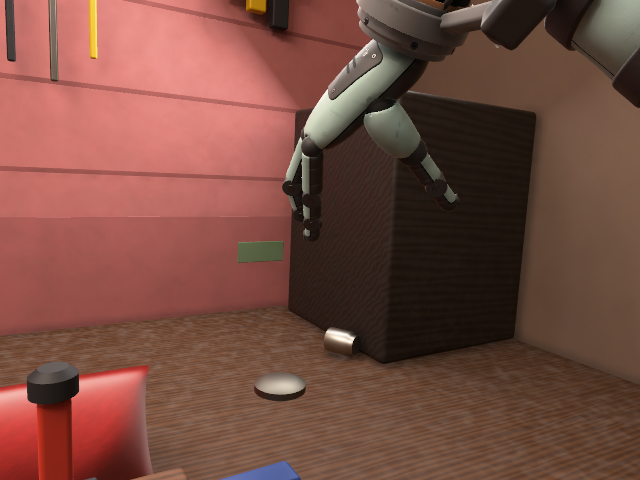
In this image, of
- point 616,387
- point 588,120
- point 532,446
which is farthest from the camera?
point 588,120

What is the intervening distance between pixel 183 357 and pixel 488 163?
132.8 centimetres

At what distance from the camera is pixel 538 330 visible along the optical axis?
1954 mm

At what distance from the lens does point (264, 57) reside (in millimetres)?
2198

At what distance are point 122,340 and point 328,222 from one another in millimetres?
919

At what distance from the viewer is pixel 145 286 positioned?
6.770 feet

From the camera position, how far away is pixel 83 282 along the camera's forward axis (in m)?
1.938

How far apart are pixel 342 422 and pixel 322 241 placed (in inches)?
34.30

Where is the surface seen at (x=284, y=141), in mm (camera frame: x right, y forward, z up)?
(-171, 2306, 474)

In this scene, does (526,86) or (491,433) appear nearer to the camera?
(491,433)

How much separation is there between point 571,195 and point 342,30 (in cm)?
133.8

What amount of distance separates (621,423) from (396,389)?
631mm

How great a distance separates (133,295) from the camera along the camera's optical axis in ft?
6.703

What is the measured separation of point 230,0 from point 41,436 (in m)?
2.097

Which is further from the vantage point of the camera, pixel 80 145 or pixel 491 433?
pixel 80 145

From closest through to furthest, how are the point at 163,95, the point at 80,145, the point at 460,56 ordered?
the point at 80,145, the point at 163,95, the point at 460,56

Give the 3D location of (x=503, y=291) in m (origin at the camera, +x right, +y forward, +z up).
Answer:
(0.751, 1.963, -0.211)

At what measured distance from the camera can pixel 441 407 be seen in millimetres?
1399

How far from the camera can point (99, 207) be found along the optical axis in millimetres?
1934

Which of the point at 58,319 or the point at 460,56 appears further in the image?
the point at 460,56

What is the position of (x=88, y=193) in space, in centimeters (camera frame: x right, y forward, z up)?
(-92.1, 190.7, 18.5)

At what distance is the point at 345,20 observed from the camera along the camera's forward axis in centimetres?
238.4

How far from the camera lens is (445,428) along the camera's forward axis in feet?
4.201
